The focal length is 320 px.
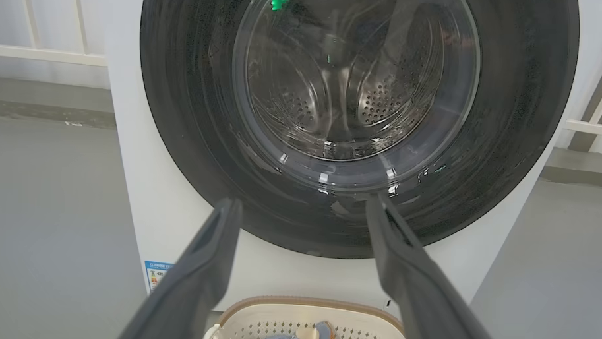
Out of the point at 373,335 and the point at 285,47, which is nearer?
the point at 285,47

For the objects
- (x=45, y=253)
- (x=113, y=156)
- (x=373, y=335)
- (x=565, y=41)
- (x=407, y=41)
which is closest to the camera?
(x=565, y=41)

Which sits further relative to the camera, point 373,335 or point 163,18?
point 373,335

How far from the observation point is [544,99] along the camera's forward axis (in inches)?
13.23

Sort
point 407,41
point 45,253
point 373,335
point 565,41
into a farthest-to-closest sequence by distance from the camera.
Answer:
point 45,253, point 373,335, point 407,41, point 565,41

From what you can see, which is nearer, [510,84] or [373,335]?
[510,84]

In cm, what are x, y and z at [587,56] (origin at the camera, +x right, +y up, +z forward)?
(33.3, 13.1, 35.6)

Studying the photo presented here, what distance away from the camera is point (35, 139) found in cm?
107.6

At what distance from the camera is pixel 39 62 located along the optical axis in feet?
3.993

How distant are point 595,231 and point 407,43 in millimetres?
1006

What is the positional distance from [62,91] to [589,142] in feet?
6.968

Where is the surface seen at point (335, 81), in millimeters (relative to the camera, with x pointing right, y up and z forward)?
(43, 113, 418)

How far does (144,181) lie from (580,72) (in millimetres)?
568

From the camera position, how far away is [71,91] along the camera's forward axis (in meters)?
1.261

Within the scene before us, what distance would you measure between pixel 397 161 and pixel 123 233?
2.091ft

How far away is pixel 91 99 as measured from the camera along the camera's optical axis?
1.231 metres

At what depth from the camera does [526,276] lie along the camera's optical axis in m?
0.770

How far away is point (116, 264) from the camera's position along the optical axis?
68.6cm

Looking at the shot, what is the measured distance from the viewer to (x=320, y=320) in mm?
508

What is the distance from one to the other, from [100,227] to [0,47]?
0.887 m

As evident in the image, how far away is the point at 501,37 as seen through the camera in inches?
12.59

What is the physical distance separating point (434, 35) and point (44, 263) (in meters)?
0.810

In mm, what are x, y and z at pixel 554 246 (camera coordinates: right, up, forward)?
(686, -212, 872)
